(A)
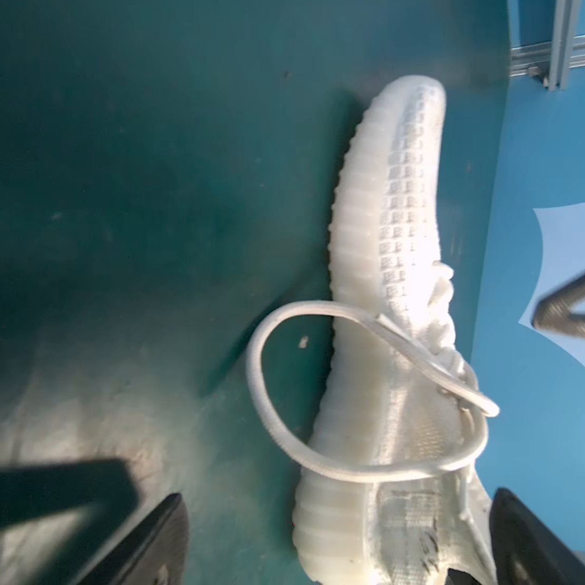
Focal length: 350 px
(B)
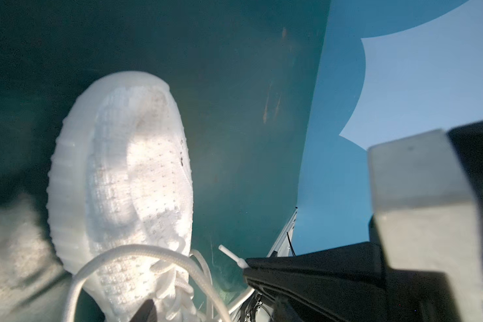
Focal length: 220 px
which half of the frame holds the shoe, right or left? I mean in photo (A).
right

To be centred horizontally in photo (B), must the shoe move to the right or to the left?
right

